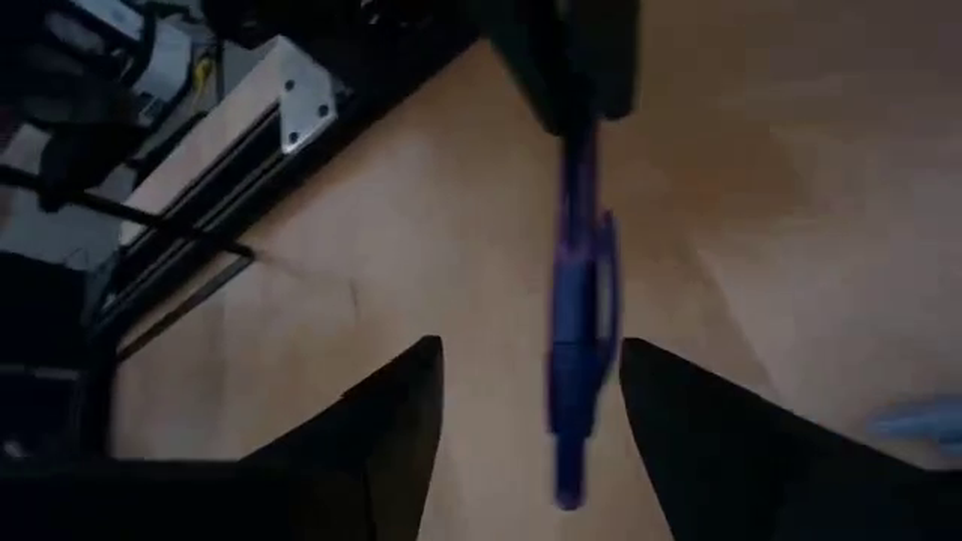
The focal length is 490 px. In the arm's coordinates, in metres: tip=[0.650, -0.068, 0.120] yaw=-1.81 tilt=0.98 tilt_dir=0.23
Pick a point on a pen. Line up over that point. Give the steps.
Pen: pixel (579, 322)
Where the gripper would land: (539, 365)
Error right in the picture ≈ 0.010 m
Error up in the picture ≈ 0.008 m
Picture right, in the arm's axes = (cos(yaw), sin(yaw)) = (cos(-1.81), sin(-1.81)) = (-0.237, -0.972)
Picture up, in the arm's axes = (-sin(yaw), cos(yaw)) = (0.972, -0.237)
Move = error right · picture right + error up · picture up = 0.010 · (-0.237, -0.972) + 0.008 · (0.972, -0.237) = (0.005, -0.012) m
Target = tip + move = (0.650, -0.068) + (0.005, -0.012) = (0.655, -0.080) m
Length of the move = √(0.005² + (-0.012)²) = 0.013 m
Lined up to begin with (within 0.02 m)? 0.013 < 0.02, so yes
